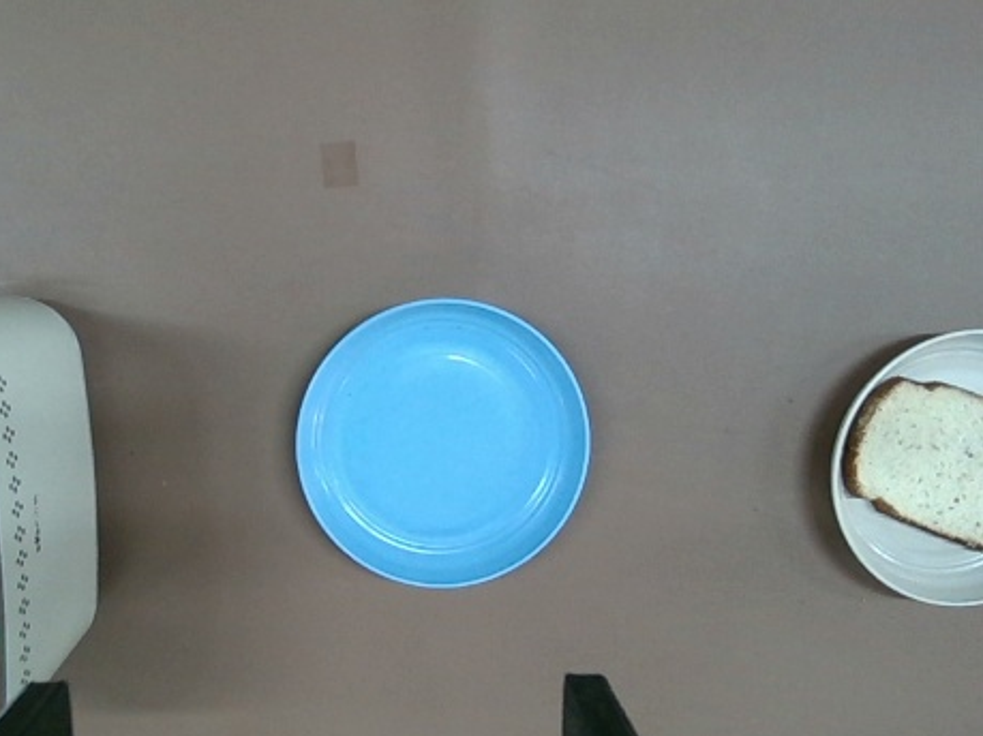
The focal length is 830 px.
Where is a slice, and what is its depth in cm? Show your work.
Pixel: (947, 458)
Opposite edges: (917, 525), (968, 393)
Size in the image = √((968 - 917)² + (525 - 393)²) = 142 px
Real size ≈ 9.9 cm
Distance from the camera = focal length × real size / size in the image = 830 × 9.9 / 142 = 57.9 cm
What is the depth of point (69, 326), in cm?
55.0
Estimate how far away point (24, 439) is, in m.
0.441
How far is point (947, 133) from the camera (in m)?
0.570
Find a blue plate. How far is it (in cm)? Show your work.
Pixel: (442, 426)
Opposite edges: (340, 545), (545, 340)
Size in the image = √((545 - 340)² + (545 - 340)²) = 290 px
Real size ≈ 19.7 cm
Distance from the camera = focal length × real size / size in the image = 830 × 19.7 / 290 = 56.4 cm
